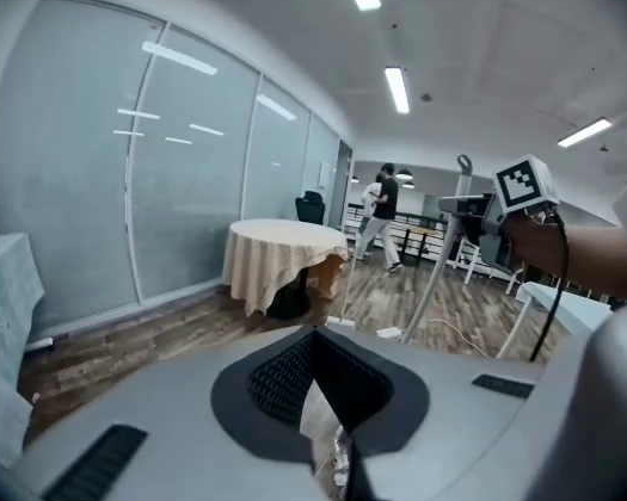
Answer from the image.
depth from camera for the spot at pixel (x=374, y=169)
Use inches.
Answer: 195.6in
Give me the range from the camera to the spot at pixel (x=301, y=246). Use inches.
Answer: 43.8in
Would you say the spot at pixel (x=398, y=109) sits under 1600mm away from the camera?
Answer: no
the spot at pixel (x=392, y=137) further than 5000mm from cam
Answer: no
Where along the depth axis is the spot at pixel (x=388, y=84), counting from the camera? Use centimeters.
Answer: 227.1cm
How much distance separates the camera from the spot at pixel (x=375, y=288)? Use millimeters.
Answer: 2319mm
